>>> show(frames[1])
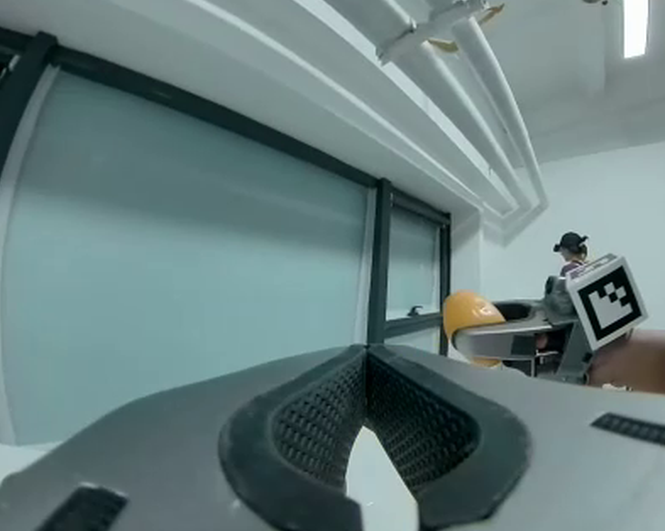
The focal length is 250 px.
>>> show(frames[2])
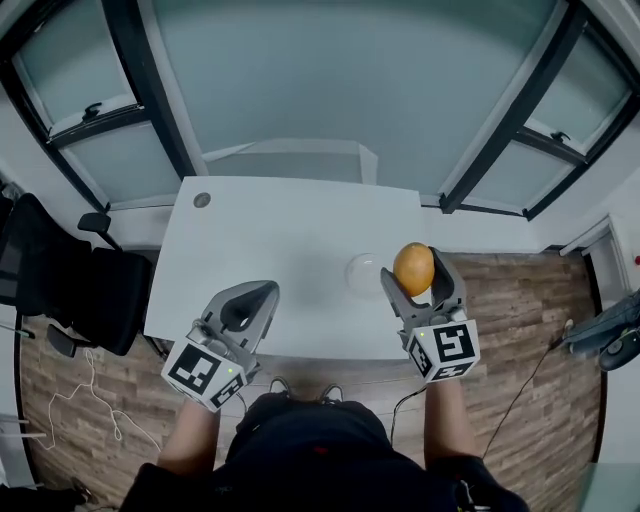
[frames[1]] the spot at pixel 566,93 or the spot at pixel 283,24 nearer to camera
spot at pixel 283,24
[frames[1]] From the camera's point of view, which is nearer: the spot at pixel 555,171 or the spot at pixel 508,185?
spot at pixel 508,185
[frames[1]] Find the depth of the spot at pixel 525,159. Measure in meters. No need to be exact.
1.4
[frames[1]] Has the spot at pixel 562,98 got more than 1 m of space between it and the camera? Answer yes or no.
Yes.
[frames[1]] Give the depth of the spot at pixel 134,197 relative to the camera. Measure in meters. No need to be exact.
0.8
